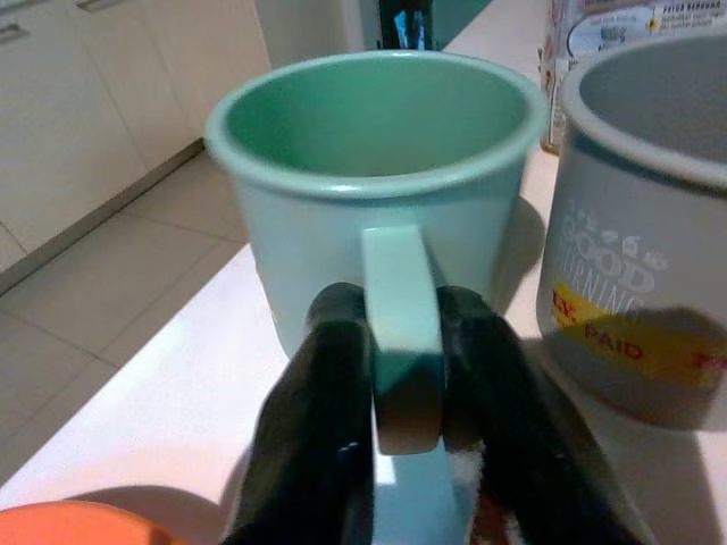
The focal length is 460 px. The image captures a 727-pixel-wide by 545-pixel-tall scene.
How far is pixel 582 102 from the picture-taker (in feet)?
0.350

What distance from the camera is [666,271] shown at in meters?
0.097

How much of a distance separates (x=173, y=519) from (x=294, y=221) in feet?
0.296

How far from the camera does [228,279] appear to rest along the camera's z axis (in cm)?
19.6

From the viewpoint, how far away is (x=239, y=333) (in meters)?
0.172

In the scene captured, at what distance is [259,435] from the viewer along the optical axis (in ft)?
0.212

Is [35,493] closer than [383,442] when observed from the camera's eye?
No

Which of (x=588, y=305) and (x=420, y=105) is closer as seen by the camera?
(x=588, y=305)

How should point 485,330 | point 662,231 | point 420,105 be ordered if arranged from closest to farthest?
point 485,330, point 662,231, point 420,105

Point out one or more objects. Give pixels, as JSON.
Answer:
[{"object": "green mug", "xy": [376, 170]}]

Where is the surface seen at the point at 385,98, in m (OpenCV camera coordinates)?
(0.007, -0.059, 0.161)

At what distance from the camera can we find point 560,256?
121mm

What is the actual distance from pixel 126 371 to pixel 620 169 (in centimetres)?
16.8

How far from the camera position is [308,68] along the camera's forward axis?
0.488 ft

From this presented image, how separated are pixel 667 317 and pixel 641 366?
0.019 metres

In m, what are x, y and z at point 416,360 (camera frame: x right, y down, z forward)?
(0.008, 0.015, 0.075)

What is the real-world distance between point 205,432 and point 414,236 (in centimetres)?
9.8

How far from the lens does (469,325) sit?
7.3cm
